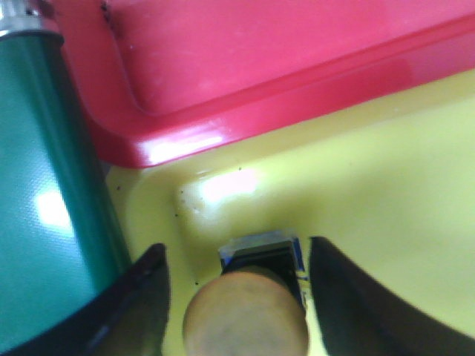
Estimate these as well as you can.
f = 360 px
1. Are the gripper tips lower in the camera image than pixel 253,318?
no
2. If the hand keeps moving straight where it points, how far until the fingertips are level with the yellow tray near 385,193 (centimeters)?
approx. 6.3 centimeters
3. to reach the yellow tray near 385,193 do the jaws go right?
yes
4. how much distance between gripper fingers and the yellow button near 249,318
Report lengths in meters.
approx. 0.015 meters
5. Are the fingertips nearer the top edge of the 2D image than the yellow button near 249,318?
yes
